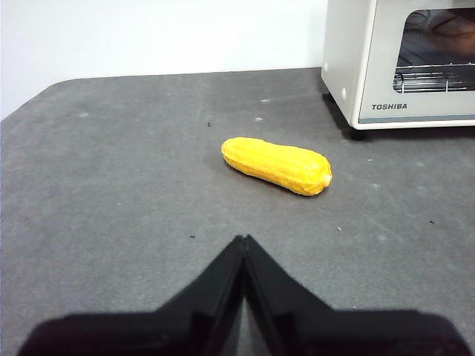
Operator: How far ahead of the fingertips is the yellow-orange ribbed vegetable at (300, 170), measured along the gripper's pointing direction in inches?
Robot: About 8.0in.
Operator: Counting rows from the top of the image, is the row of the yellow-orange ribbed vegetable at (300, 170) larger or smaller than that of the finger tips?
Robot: Smaller.
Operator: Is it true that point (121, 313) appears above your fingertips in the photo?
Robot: No.
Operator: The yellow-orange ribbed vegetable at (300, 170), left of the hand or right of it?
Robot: Right.
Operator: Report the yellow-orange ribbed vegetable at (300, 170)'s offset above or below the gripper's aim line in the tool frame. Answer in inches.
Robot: 1.4in down.
